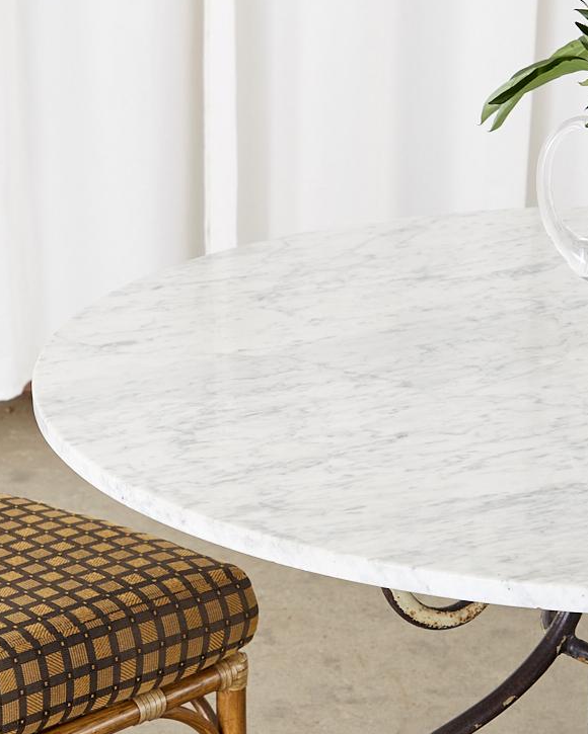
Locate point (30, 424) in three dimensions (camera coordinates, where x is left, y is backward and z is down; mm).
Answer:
(533, -3449, 117)

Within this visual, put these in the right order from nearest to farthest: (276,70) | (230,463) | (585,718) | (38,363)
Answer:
(230,463), (38,363), (585,718), (276,70)

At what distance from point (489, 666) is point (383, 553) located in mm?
1445

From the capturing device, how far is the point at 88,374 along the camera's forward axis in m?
1.49

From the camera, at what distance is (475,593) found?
3.59 ft

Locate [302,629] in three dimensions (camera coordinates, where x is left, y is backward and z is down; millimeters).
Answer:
(-14, -2606, 402)

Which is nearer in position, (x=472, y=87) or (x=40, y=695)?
(x=40, y=695)

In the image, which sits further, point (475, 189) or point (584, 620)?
point (475, 189)

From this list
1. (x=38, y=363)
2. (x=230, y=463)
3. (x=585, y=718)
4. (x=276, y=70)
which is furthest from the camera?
(x=276, y=70)

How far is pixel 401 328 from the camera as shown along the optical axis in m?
1.61

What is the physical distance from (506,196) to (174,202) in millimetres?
645

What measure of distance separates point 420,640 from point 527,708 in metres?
0.25

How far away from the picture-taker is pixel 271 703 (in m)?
2.38

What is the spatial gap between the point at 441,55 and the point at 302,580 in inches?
45.7

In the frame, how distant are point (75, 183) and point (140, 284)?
164 cm

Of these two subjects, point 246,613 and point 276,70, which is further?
point 276,70

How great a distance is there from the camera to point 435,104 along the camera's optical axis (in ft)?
11.2

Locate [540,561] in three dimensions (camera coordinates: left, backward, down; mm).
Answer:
(-159, -1108, 126)

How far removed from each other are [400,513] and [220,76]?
2.21 m

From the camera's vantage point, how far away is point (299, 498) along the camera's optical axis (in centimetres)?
121

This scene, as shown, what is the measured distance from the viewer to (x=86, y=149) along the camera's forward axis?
3.33 meters

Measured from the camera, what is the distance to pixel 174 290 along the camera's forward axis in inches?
68.1

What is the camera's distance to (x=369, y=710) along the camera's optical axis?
2.37 meters
